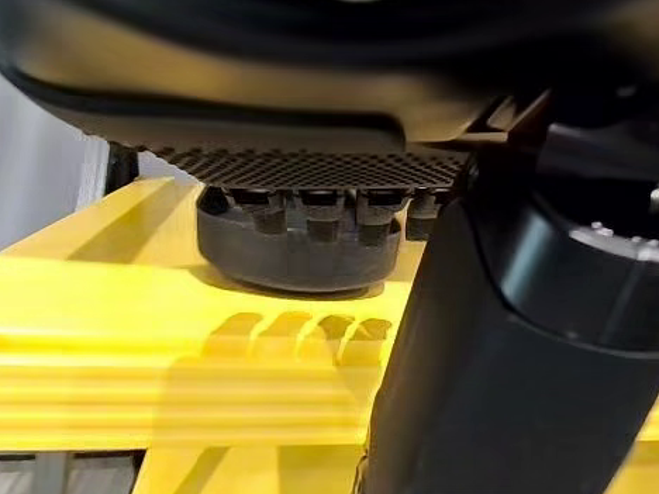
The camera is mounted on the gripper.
Work out which of point column 44, row 102 and point column 248, row 194 is closer to the camera. point column 44, row 102
Camera distance of point column 271, row 102, in meters? ~0.064 metres
Please give distance of point column 556, row 413 from point column 656, row 116. Use meters. ~0.046 metres
How far away from the viewer does point column 278, row 24 sit, in meters? ~0.053 metres
distance from camera to point column 593, row 370, in meters? ~0.056 metres
Could you estimate how far point column 656, row 116 is from the camera, in meters? ~0.062 metres
Judge whether point column 556, row 413 lies more than 0.04 metres away from the camera. Return a boolean. true
